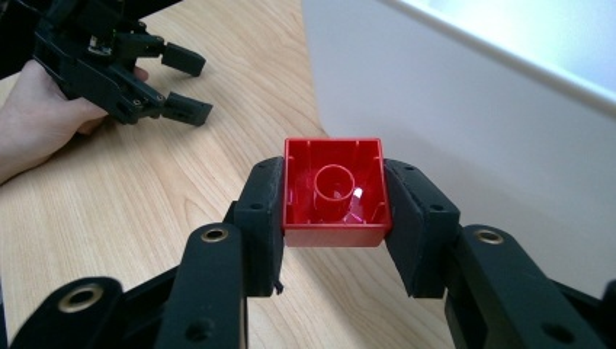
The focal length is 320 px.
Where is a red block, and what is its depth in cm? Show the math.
Location: (336, 214)
Opposite edges: (337, 138), (337, 246)
Size in pixels = 246 - 138 = 108 px
Actual size ≈ 3.7 cm
Depth = focal length × actual size / size in pixels = 320 × 3.7 / 108 = 11.0 cm
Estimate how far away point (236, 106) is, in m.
0.31
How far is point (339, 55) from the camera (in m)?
0.17
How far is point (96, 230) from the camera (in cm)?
24.6
